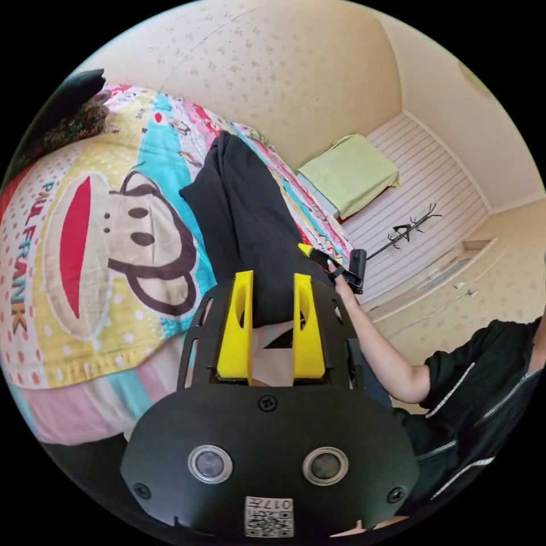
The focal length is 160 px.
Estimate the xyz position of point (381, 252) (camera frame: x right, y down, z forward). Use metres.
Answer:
(1.494, -0.380, 1.971)

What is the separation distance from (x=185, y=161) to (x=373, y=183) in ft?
7.126

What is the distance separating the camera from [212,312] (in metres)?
0.087

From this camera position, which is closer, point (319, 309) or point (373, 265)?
point (319, 309)

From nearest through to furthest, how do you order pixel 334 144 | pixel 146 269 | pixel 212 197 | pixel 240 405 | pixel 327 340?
pixel 240 405
pixel 327 340
pixel 146 269
pixel 212 197
pixel 334 144

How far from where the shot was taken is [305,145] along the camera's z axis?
1.561 metres

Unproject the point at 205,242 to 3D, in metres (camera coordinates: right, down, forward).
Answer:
(-0.089, -0.046, 0.190)

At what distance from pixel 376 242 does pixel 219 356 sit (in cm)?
251.6

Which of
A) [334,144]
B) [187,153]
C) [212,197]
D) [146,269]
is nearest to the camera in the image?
[146,269]

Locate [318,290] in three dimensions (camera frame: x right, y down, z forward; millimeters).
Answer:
(29, 7, 104)

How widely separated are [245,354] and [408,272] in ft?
8.470

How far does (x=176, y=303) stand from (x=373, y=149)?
8.721 ft

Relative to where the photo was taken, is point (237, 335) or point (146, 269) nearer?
point (237, 335)

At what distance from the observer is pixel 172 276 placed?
14.0 cm

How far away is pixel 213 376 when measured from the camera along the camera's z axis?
0.196ft

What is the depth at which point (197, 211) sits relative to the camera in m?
0.195

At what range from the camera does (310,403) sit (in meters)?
0.045

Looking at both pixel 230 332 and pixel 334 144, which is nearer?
pixel 230 332

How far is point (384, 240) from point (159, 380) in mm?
2551

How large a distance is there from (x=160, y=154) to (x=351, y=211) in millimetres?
2191

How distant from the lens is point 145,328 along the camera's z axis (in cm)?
10.0

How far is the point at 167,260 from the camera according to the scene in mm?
143

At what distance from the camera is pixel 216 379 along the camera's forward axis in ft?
0.197
